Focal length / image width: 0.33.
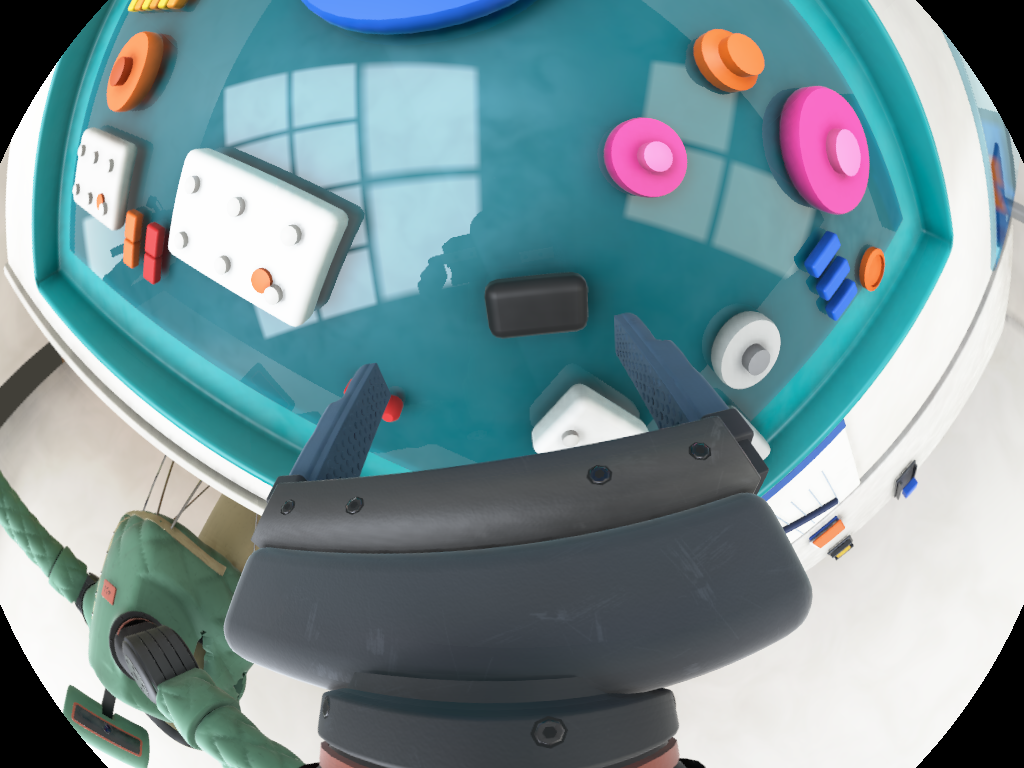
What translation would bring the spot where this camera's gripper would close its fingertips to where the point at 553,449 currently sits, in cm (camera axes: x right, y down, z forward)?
(3.8, 6.0, 8.6)

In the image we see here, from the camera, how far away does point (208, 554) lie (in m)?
0.464

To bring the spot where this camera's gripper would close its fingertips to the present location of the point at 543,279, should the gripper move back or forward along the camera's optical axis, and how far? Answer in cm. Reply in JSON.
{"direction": "forward", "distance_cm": 2.8}

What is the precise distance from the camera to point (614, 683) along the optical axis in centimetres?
3.0

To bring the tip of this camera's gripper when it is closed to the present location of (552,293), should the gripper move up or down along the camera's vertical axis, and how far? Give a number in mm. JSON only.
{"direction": "up", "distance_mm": 37}

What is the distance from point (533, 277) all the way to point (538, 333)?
3.3cm

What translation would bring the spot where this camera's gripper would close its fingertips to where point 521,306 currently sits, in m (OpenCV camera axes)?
(0.013, -0.030, 0.031)

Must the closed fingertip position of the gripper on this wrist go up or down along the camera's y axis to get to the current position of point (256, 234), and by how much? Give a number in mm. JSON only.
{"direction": "up", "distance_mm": 75}

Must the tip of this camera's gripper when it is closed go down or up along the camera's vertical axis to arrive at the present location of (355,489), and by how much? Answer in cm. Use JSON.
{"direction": "down", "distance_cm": 3.6}

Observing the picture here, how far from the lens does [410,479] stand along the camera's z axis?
0.067 m

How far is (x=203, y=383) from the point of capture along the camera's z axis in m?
0.235

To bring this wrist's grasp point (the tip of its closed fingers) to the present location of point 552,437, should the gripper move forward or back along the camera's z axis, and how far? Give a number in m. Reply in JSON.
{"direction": "forward", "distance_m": 0.081}

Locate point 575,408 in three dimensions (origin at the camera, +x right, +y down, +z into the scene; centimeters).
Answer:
(4.2, 1.6, 22.1)

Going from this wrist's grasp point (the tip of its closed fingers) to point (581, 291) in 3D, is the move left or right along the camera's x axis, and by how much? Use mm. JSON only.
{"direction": "right", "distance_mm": 46}

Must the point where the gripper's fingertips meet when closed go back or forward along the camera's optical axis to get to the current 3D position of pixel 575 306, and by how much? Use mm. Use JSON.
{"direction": "forward", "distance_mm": 32}

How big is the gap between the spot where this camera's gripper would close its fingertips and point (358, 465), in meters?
0.076

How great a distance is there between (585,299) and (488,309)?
2.19 inches

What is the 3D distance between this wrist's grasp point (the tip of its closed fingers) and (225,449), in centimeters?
27.7

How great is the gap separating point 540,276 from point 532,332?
0.108 feet

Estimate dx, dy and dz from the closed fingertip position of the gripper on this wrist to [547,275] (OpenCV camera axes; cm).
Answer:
(2.8, -4.9, 3.2)
